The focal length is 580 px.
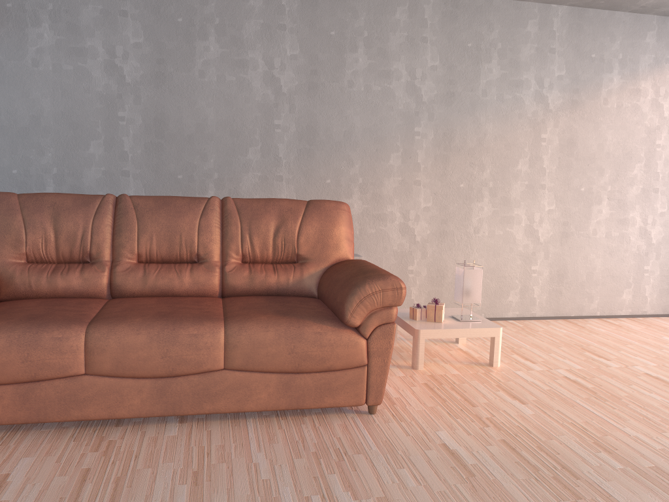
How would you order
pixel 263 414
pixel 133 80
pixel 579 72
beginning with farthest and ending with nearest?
pixel 579 72, pixel 133 80, pixel 263 414

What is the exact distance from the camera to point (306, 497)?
6.44ft

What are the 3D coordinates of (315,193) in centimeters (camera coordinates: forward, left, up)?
(424, 14, 42)

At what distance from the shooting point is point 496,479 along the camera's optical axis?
2.13 meters

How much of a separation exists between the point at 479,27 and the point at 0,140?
136 inches

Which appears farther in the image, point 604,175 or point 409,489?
point 604,175

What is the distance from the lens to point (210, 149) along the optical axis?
13.3ft

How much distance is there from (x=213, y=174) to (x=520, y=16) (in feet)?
8.54

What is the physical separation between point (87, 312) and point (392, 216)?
2.42 metres

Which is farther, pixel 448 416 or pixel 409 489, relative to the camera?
pixel 448 416

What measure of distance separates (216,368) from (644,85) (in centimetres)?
417

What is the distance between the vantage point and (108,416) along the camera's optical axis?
2.41 metres

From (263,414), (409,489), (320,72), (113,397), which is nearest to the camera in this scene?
(409,489)

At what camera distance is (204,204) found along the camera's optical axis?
3.18 metres

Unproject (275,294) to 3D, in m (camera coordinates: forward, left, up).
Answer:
(3.10, 0.32, -0.23)

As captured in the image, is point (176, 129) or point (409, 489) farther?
point (176, 129)

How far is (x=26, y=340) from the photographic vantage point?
2.30 metres

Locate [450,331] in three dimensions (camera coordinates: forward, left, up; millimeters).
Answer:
(3366, -674, -469)

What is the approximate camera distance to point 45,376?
2331 mm

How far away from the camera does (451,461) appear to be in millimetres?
2256

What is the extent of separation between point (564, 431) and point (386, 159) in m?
2.38

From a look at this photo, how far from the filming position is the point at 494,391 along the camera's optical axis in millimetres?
3034

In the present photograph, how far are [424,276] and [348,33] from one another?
1888 millimetres
